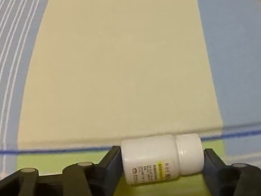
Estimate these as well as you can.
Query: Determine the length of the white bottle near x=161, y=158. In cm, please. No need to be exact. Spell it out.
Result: five centimetres
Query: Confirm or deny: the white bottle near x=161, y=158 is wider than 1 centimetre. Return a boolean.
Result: true
